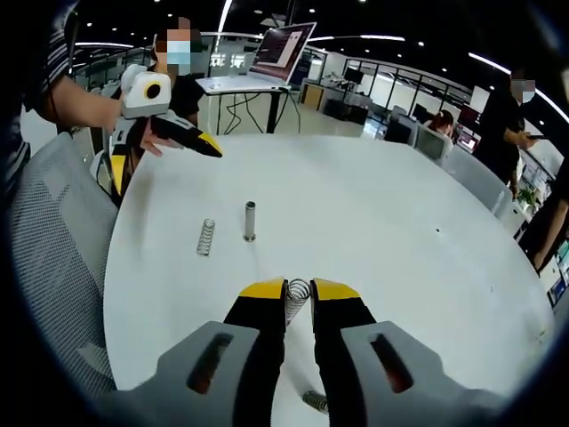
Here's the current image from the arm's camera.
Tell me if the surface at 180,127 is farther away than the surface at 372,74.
No.
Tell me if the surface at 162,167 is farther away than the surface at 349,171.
No.
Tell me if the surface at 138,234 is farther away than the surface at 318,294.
Yes.
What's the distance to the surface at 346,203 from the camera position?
37.4 centimetres.
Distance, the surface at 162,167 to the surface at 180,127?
18.2 centimetres.
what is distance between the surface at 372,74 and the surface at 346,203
603.6 centimetres.
